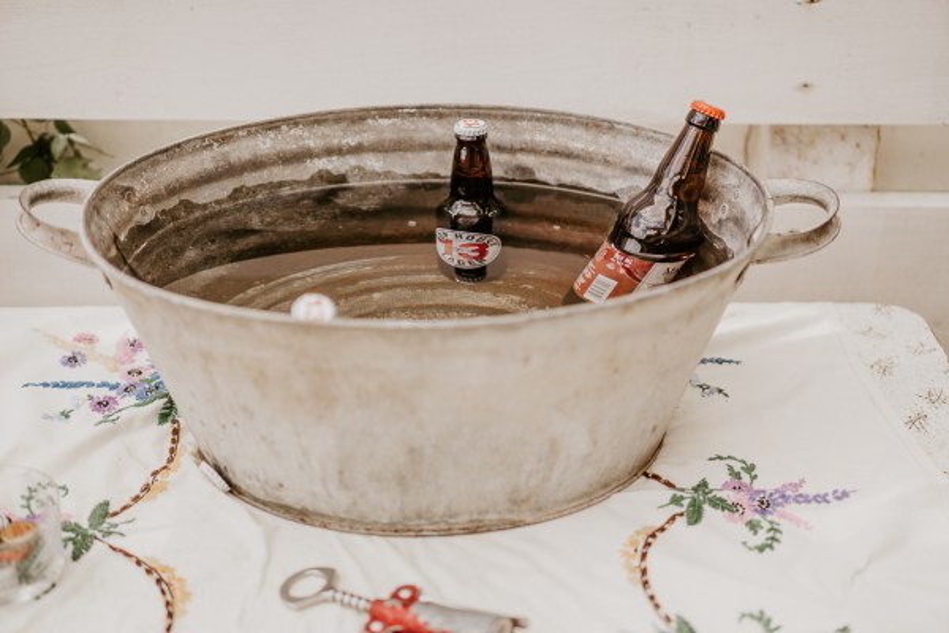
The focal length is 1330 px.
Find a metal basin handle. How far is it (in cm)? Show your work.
Location: (799, 238)
Edge pixels: (777, 260), (821, 184)
Span in the image = √((821 − 777)² + (260 − 184)²) = 88 px
Actual span ≈ 7.6 cm
Depth = focal length × actual span ÷ span in the image = 1330 × 7.6 ÷ 88 = 114.9 cm
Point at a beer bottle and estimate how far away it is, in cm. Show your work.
Location: (657, 217)
Edge pixels: (601, 301), (720, 109)
Span in the image = √((720 − 601)² + (301 − 109)²) = 226 px
Actual span ≈ 21.0 cm
Depth = focal length × actual span ÷ span in the image = 1330 × 21.0 ÷ 226 = 123.6 cm
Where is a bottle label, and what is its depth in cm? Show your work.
Location: (622, 274)
Edge pixels: (574, 282), (687, 260)
Span in the image = √((687 − 574)² + (282 − 260)²) = 115 px
Actual span ≈ 10.6 cm
Depth = focal length × actual span ÷ span in the image = 1330 × 10.6 ÷ 115 = 122.6 cm
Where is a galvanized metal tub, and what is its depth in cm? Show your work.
Location: (412, 379)
Edge pixels: (26, 233), (829, 239)
Span in the image = √((829 − 26)² + (239 − 233)²) = 803 px
Actual span ≈ 65.4 cm
Depth = focal length × actual span ÷ span in the image = 1330 × 65.4 ÷ 803 = 108.3 cm
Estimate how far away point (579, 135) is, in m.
1.352
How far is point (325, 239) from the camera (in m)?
1.369
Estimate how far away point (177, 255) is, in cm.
128.9
